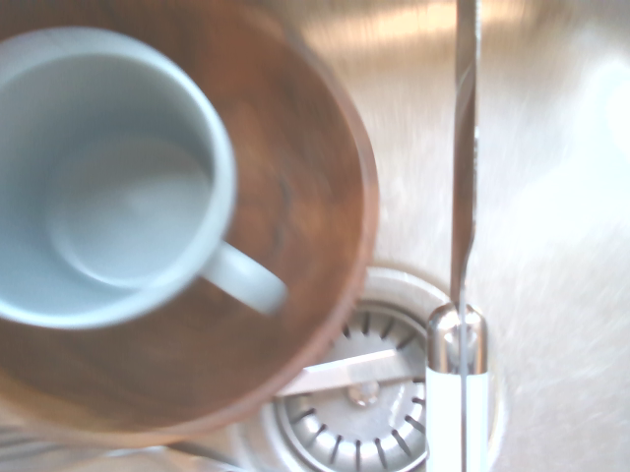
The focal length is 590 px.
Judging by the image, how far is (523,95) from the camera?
0.940ft

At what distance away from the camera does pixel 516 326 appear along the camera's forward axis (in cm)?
26.9

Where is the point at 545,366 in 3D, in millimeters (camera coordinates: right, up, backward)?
(102, -57, -266)

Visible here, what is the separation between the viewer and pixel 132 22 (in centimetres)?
26.0

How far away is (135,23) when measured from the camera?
260 millimetres

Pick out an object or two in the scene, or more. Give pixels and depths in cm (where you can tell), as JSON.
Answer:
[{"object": "strainer", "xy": [379, 424], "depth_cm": 27.0}, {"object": "knife", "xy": [463, 197]}]

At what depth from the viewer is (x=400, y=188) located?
280mm

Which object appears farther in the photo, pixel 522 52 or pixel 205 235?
pixel 522 52

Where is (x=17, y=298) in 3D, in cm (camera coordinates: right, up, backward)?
(-9.8, -2.0, -19.8)

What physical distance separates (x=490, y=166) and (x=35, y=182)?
0.654 ft

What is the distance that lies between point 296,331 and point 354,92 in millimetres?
123

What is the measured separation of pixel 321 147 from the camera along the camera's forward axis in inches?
9.96

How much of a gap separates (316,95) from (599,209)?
5.63 inches

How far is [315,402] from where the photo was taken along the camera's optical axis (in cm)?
27.2

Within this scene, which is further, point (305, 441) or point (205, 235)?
point (305, 441)

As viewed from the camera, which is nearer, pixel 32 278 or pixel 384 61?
pixel 32 278

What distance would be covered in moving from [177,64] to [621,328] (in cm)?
23.0

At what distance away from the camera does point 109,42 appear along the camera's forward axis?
0.19 m
